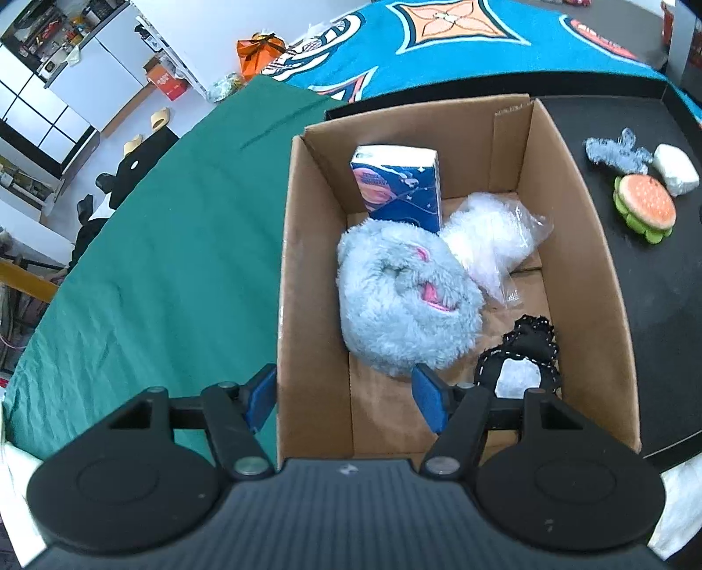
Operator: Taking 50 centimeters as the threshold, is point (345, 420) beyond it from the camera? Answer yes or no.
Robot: No.
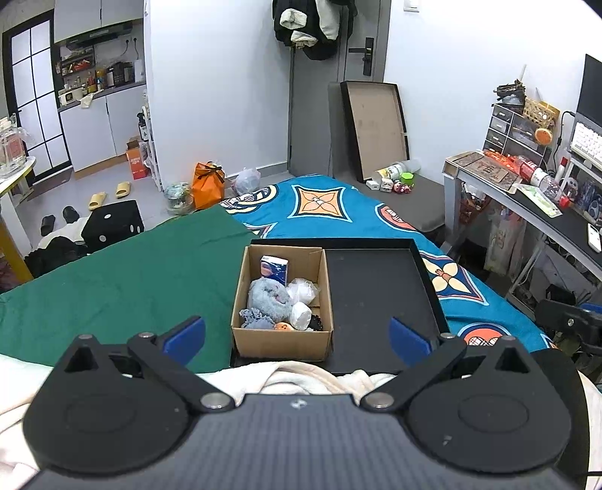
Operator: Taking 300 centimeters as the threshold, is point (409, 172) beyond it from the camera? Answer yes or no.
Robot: No.
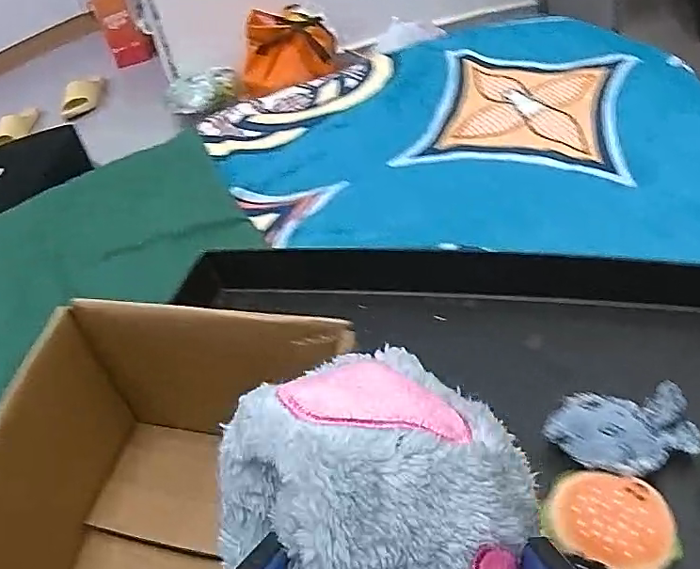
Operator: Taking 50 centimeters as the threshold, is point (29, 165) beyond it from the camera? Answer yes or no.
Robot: Yes.
